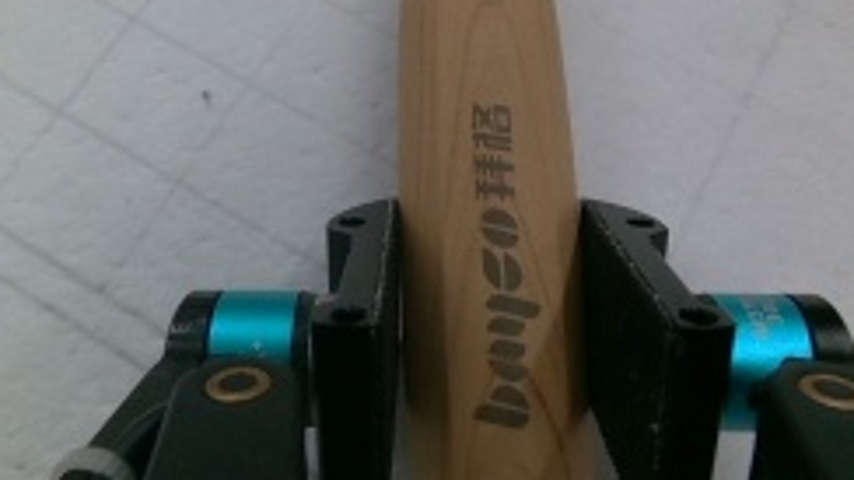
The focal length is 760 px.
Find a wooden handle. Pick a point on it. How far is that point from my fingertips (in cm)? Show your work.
Where the fingertips would meet: pixel (481, 278), depth ≈ 11.4 cm
Wooden handle: pixel (491, 320), depth ≈ 8.3 cm
Forward = object depth − fingertip depth = 8.3 − 11.4 = -3.1 cm
Right of the fingertips ≈ -0.1 cm
Down from the fingertips ≈ 0.3 cm
Straight-line distance = √(forward² + right² + down²) = √((-3.1)² + (-0.1)² + 0.3²) = 3.1 cm
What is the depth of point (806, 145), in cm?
12.2
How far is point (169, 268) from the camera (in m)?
0.116
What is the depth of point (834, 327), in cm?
7.6
